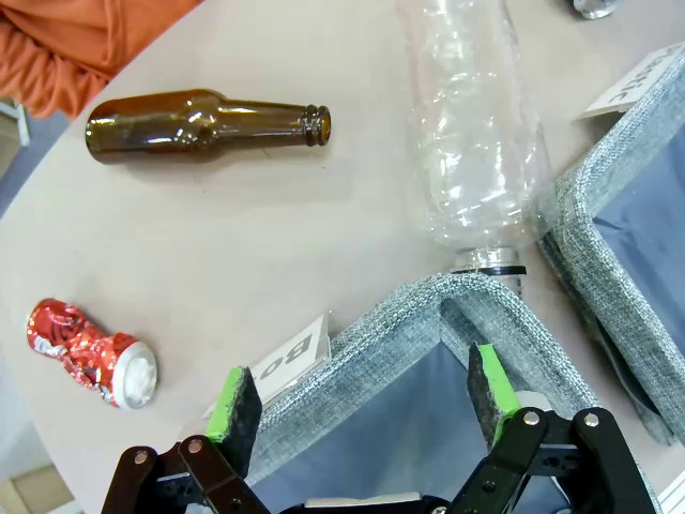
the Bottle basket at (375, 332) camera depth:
177 mm
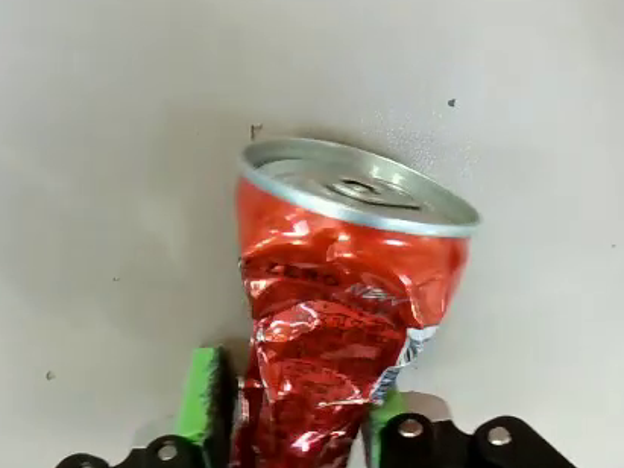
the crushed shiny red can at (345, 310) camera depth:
110 mm
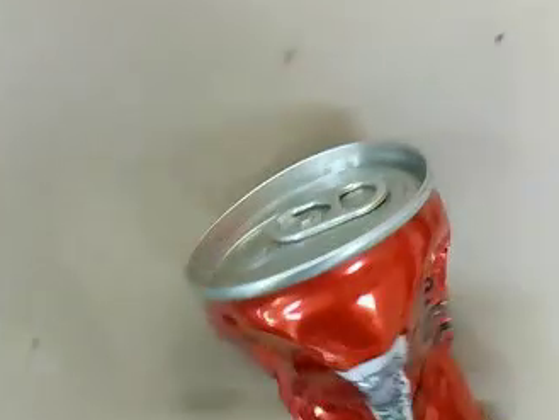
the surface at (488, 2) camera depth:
140 mm
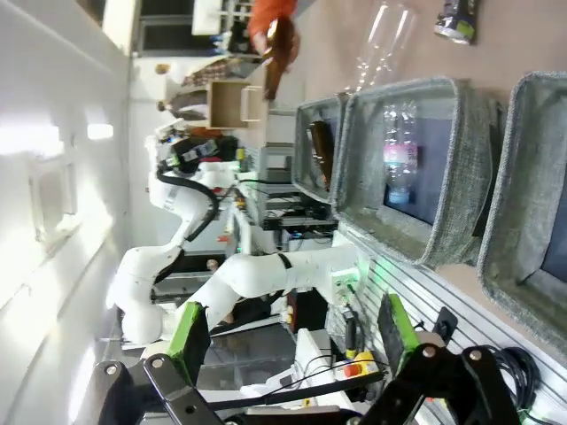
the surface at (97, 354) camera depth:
2761 mm
